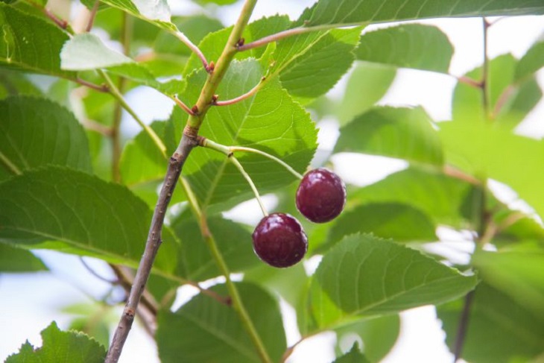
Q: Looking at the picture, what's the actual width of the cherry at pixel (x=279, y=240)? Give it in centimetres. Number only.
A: 1.8
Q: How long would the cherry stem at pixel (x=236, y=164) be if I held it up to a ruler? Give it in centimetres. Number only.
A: 3.2
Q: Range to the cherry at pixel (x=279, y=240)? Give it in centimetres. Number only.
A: 35.3
